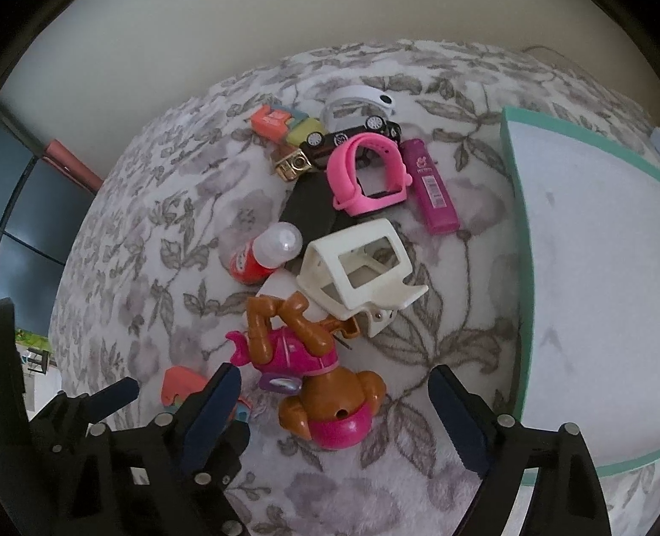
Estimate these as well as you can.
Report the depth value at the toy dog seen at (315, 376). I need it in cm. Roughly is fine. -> 10 cm
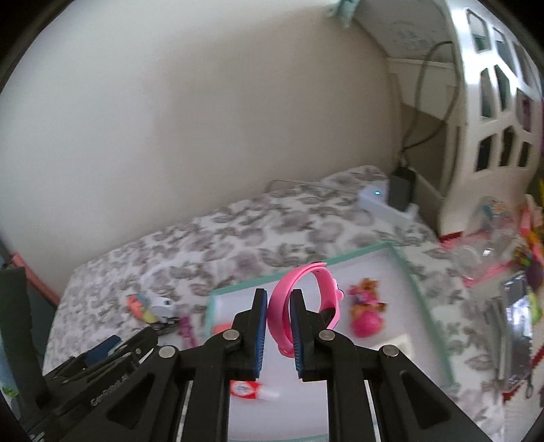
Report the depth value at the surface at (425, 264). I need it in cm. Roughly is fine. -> 27 cm
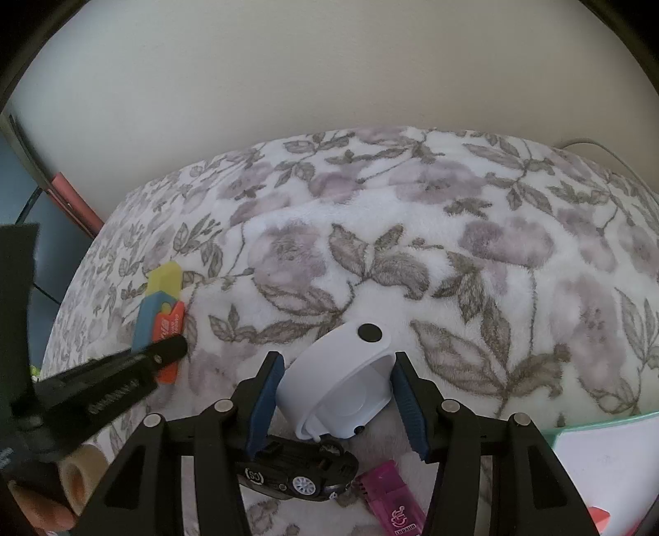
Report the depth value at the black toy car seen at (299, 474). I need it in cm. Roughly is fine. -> 8 cm
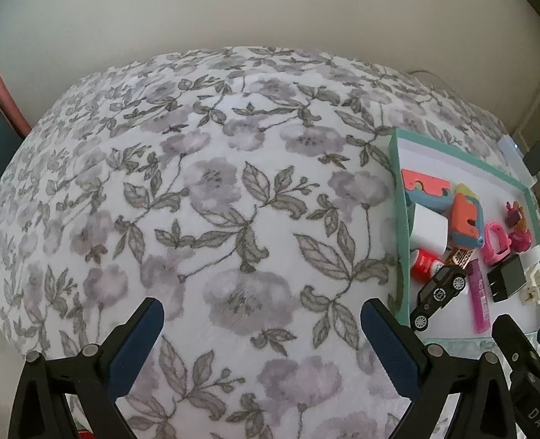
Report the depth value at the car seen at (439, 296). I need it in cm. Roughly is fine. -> 14 cm
